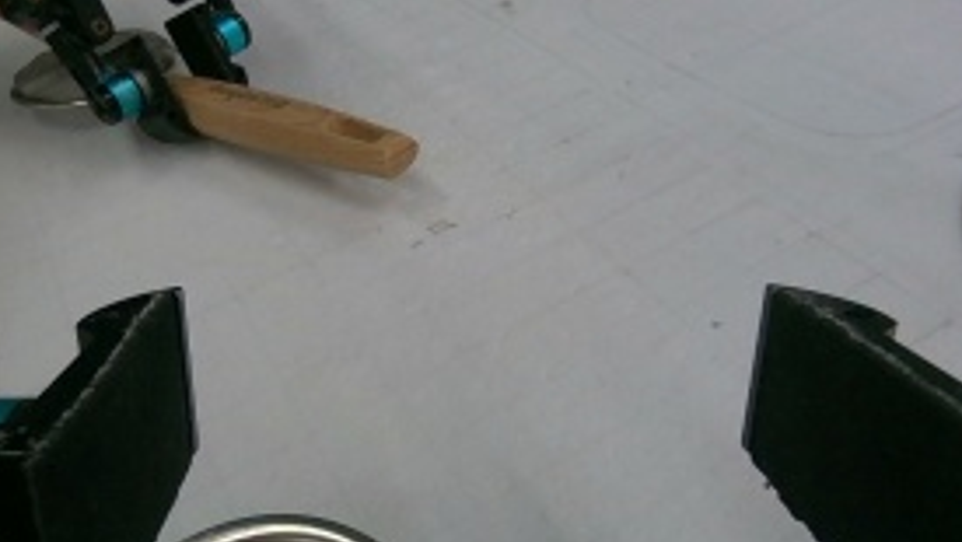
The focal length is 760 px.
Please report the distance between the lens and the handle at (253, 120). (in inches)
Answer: Approximately 10.2 in
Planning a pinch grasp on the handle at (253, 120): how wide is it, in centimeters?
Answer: Approximately 2.0 cm
